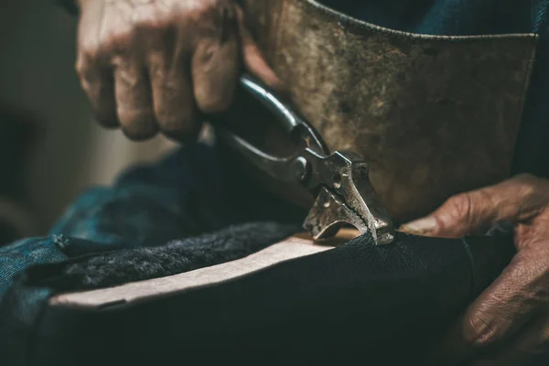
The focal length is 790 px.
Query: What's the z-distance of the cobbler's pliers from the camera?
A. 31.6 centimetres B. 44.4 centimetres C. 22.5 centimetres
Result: B
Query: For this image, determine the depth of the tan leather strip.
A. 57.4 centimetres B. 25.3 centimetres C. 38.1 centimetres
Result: C
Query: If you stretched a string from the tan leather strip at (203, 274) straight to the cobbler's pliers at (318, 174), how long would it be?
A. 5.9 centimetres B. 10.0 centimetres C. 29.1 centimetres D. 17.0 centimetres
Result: B
